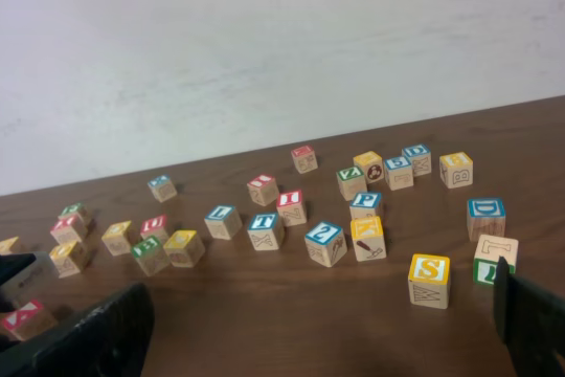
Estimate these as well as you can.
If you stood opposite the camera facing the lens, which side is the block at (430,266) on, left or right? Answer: left
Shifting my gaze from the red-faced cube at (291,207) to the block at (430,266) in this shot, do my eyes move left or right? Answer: right
